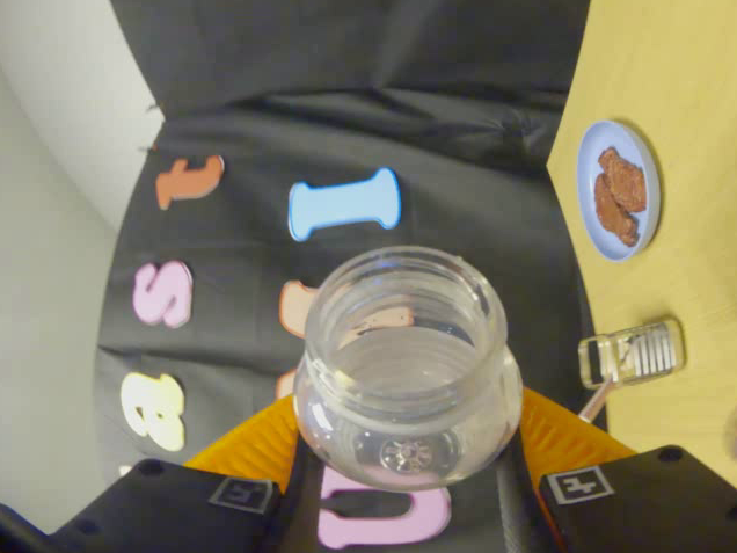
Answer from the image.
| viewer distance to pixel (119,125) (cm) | 181.2 |
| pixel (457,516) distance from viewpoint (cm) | 59.0 |
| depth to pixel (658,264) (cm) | 35.7 |
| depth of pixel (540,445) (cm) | 9.7 |
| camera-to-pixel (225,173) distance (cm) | 122.6 |
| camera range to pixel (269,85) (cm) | 122.7 |
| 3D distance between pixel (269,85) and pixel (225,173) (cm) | 42.2 |
